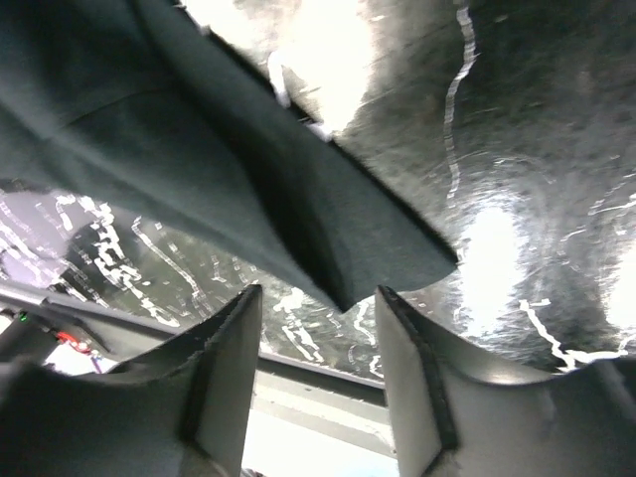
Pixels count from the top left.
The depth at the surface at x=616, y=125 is 11cm.
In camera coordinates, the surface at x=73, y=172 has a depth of 20cm.
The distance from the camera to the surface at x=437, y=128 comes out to 13cm.
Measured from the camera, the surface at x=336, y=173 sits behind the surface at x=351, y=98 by 2cm.
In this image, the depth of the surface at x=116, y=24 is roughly 13cm.
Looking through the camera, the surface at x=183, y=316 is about 34cm away.
